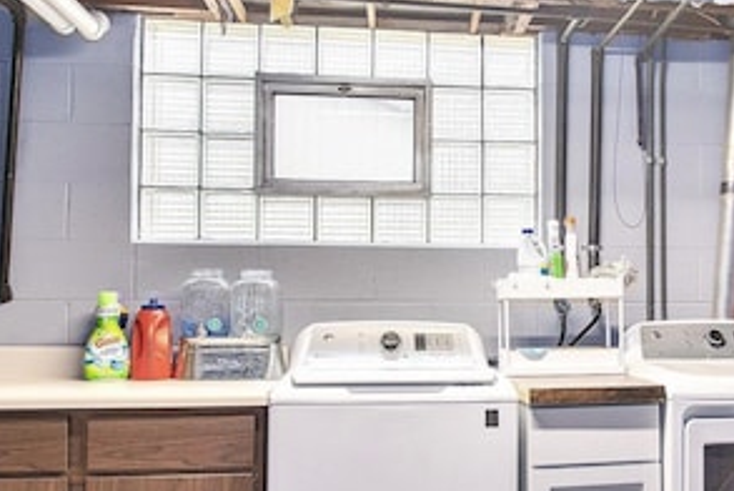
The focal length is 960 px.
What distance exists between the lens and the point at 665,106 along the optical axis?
365cm

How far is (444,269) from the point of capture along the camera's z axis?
3619 mm

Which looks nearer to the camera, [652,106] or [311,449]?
[311,449]

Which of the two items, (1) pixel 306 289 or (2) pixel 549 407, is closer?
(2) pixel 549 407

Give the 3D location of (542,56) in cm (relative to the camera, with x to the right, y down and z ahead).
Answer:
(69, -74, 372)

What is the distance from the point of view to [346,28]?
3.72 m

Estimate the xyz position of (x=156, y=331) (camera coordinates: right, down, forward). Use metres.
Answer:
(-0.70, 0.30, 3.42)

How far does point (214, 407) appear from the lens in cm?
286

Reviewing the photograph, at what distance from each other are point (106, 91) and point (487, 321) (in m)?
1.61

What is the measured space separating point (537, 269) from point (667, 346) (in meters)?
0.52

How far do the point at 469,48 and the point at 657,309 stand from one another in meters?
1.25

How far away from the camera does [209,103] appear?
3.75 metres

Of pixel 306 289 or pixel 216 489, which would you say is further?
pixel 306 289

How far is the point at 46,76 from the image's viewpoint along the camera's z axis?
369 cm

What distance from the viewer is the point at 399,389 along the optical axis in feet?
9.16

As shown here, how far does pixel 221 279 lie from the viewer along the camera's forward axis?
11.9ft

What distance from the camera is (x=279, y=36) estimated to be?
3.76 metres

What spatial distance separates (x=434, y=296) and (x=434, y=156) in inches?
21.5

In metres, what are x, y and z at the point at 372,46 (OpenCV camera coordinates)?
(0.03, -0.76, 3.74)

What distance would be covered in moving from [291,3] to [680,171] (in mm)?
1593

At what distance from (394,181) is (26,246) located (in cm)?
131
